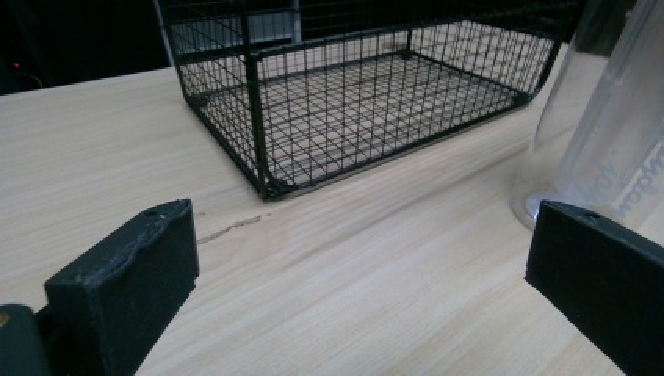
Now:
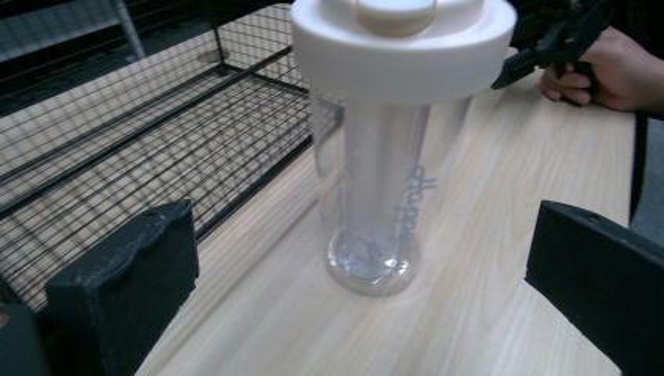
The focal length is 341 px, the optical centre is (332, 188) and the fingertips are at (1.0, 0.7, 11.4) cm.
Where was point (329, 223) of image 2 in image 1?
[523, 177]
